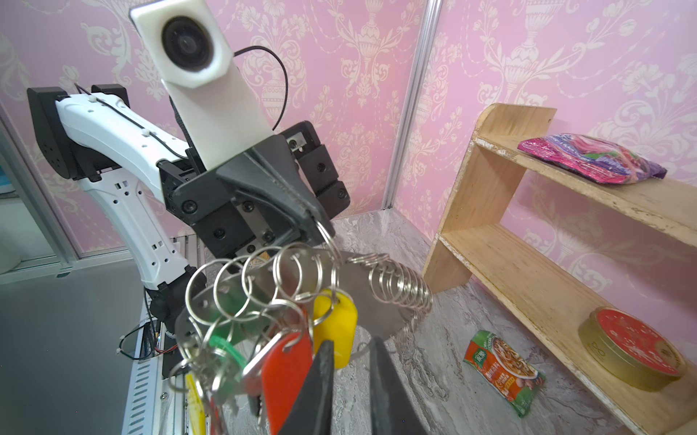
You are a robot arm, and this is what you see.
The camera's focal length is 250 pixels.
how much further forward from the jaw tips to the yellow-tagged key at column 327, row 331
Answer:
0.7 in
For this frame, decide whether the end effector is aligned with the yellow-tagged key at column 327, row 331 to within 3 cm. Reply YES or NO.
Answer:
YES
